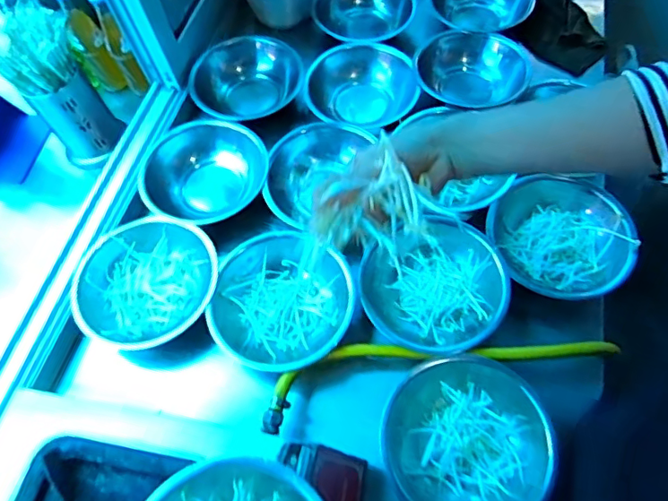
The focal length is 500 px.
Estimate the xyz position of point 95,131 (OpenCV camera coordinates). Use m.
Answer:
(-0.403, -0.202, 0.856)

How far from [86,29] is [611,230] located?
36.01 inches

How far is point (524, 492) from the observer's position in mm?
553

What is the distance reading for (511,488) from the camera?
0.554m

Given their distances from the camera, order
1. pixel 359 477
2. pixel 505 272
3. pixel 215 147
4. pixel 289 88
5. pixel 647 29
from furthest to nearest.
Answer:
pixel 647 29, pixel 289 88, pixel 215 147, pixel 505 272, pixel 359 477

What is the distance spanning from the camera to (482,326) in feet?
2.124

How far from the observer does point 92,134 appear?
0.859 meters

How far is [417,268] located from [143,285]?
37.3 cm

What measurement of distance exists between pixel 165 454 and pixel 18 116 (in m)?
0.747

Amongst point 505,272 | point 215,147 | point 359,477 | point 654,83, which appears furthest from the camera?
point 215,147

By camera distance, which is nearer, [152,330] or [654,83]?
[654,83]

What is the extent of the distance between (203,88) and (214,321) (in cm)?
38.8

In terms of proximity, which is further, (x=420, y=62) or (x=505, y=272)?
(x=420, y=62)

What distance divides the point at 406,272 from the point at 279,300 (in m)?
0.175

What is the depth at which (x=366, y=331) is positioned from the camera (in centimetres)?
69.0

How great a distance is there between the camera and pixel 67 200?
1029 millimetres

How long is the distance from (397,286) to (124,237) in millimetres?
381

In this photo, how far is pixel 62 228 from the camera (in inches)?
40.49

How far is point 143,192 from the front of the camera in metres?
0.723

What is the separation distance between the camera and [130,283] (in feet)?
2.287

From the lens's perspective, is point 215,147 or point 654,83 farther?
point 215,147

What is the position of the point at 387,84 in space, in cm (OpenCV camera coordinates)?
(9.2, -28.2, 84.0)

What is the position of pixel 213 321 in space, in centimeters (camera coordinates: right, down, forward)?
(-15.0, 8.8, 63.6)
